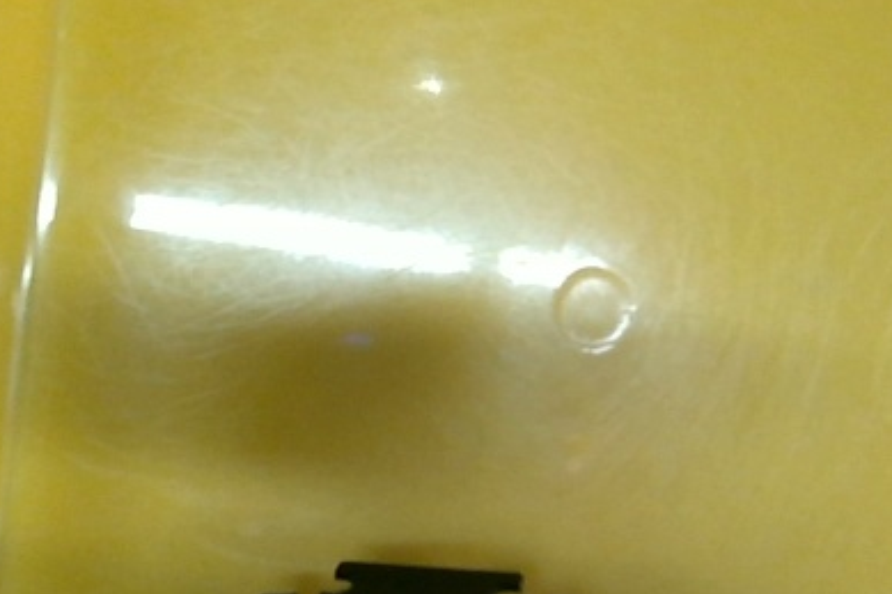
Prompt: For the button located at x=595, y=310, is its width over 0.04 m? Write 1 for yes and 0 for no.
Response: 0

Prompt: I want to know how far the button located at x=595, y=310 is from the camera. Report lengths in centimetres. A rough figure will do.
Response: approximately 18 cm

